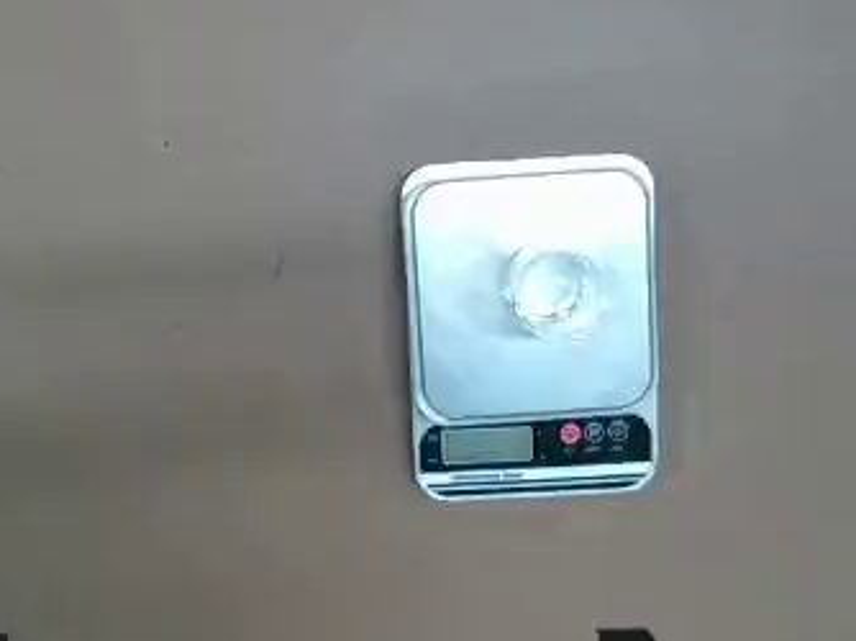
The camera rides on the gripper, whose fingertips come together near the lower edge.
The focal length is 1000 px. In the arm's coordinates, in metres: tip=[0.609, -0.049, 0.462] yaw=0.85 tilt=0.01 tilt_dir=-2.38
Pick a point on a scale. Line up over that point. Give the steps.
Scale: pixel (534, 321)
Spot straight below the gripper: (364, 293)
Gap right in the picture ≈ 0.098 m
Gap up in the picture ≈ -0.013 m
Picture right, in the arm's axes = (cos(yaw), sin(yaw)) = (cos(0.85), sin(0.85)) = (0.660, 0.751)
Picture up, in the arm's axes = (-sin(yaw), cos(yaw)) = (-0.751, 0.660)
Move = gap right * picture right + gap up * picture up = 0.098 * (0.660, 0.751) + (-0.013) * (-0.751, 0.660) = (0.074, 0.065) m
Goal = tip + move = (0.609, -0.049) + (0.074, 0.065) = (0.683, 0.016) m
Length of the move = sqrt(0.074^2 + 0.065^2) = 0.098 m
Lined up before the move (within 0.02 m)? 0.098 >= 0.02, so no
